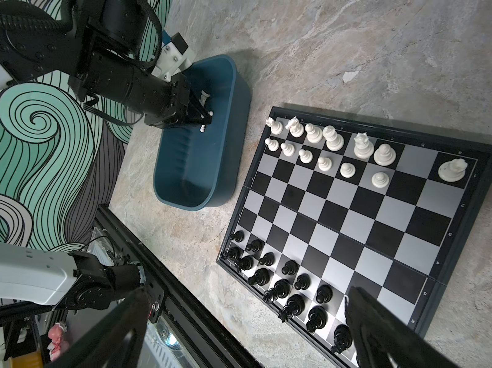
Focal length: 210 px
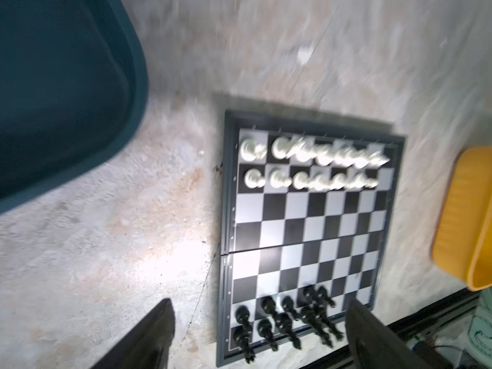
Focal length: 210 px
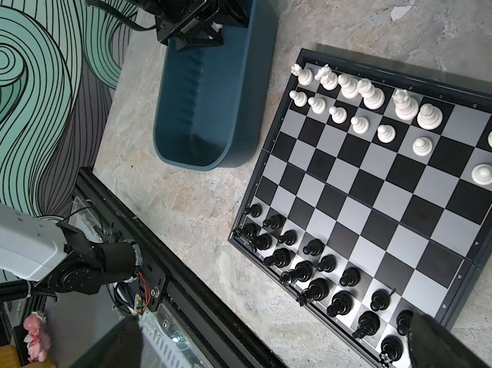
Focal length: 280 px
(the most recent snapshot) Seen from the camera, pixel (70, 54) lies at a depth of 63.5 cm.
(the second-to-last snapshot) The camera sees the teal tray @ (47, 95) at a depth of 15.2 cm.
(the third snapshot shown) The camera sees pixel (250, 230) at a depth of 35.8 cm.
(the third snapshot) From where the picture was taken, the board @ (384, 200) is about 26.4 cm away.
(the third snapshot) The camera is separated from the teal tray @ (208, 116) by 45.8 cm.
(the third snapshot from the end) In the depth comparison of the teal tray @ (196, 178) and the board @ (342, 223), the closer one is the board.
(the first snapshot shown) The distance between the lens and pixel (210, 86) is 42.7 cm.
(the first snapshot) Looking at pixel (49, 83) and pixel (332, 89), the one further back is pixel (49, 83).
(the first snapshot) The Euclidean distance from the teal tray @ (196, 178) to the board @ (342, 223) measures 28.2 cm.
